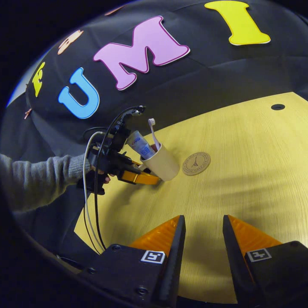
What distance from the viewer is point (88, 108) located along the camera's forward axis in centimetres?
69.2

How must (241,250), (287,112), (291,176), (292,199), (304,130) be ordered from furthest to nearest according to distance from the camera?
(287,112), (304,130), (291,176), (292,199), (241,250)

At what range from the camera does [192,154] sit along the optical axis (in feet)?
1.372

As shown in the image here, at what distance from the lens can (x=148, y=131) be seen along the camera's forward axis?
78.3cm

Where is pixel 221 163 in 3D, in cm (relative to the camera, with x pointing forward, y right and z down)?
(30.9, 16.5, 2.7)

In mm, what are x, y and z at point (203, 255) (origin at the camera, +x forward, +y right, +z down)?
(171, 66, 205)

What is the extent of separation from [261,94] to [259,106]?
0.316ft

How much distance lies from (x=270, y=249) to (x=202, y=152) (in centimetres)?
36.1

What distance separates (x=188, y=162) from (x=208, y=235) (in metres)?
0.242

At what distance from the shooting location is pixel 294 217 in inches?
4.15

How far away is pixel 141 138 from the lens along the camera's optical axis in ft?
1.236

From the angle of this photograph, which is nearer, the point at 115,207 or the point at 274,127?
the point at 274,127

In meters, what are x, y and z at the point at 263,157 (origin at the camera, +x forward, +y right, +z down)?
(0.232, 0.238, 0.009)

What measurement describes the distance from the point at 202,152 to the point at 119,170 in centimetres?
24.4

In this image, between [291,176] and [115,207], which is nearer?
[291,176]

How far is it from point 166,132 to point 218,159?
1.323ft

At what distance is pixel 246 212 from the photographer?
0.588ft

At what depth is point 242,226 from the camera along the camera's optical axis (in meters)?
0.096

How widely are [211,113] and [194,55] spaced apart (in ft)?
1.022

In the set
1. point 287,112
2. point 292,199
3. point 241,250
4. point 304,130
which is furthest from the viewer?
point 287,112

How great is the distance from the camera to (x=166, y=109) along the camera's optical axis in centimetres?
62.0

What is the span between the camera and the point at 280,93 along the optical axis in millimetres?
338
